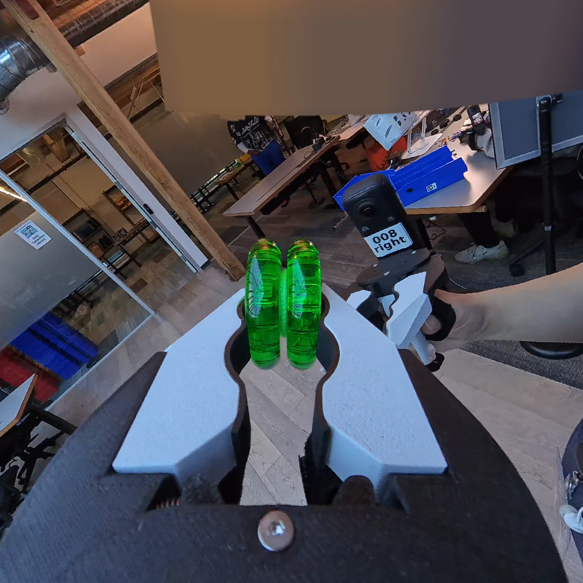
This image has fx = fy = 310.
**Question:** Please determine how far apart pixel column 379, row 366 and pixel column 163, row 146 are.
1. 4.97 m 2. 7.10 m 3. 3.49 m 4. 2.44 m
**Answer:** 1

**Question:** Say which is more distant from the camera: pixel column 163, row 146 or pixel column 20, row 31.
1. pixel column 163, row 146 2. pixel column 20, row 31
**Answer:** 1

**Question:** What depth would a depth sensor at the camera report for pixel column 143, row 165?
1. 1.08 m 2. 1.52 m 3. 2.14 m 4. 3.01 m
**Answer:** 4

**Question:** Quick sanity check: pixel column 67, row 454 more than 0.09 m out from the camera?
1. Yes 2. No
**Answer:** 2

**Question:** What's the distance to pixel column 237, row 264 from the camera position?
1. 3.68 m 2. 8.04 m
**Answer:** 1

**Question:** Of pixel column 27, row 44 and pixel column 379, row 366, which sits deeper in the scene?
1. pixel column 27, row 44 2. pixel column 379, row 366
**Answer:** 1

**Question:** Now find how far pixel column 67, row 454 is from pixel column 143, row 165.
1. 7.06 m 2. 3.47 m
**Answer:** 2

